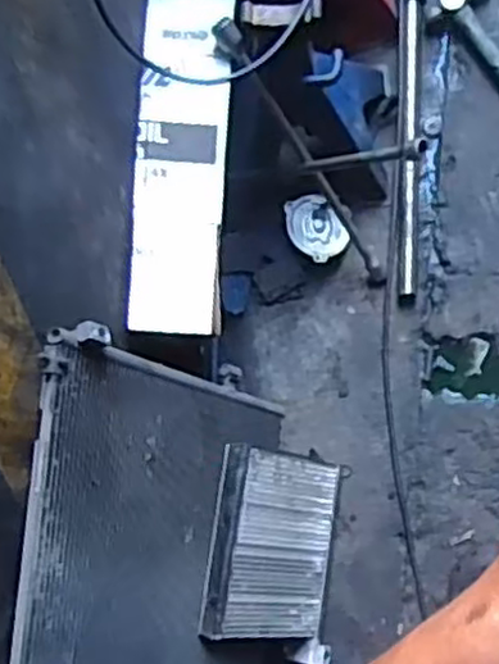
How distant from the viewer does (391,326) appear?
1391mm

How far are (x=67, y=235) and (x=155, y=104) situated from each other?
293 mm

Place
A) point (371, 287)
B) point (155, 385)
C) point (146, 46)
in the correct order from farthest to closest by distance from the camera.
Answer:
point (371, 287)
point (146, 46)
point (155, 385)

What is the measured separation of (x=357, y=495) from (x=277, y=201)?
1.651 ft

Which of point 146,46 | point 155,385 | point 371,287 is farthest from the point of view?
point 371,287

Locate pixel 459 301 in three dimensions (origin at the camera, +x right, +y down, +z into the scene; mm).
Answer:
(348, -49, 1381)

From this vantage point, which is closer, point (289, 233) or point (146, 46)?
point (146, 46)

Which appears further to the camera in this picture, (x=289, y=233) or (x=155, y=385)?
(x=289, y=233)

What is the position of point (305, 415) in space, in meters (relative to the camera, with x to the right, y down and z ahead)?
(0.096, 0.142, 1.407)

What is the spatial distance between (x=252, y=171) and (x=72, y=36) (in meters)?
0.443

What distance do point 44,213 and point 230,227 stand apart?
0.501m

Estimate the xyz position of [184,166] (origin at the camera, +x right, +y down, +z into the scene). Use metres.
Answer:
(-0.086, -0.221, 1.207)

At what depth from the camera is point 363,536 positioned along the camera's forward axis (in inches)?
52.26

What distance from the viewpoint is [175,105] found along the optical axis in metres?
1.217

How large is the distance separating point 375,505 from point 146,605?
0.438 m

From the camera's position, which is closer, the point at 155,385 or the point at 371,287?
the point at 155,385

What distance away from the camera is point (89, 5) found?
105.7 centimetres

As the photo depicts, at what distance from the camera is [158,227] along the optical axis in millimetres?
1207

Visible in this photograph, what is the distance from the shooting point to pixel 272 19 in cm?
114.0

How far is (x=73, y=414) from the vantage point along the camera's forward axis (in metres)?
0.981

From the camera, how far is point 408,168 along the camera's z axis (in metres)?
1.423

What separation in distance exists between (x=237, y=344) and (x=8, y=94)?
0.635 m

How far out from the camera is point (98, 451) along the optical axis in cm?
101.6
